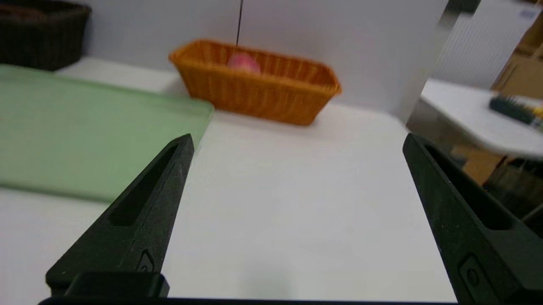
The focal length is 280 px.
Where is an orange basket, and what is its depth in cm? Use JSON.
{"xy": [283, 94], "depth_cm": 44.9}
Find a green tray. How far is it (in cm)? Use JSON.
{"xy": [87, 129], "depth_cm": 38.8}
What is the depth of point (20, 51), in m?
0.442
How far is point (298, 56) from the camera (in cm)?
60.2
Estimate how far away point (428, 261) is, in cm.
30.4
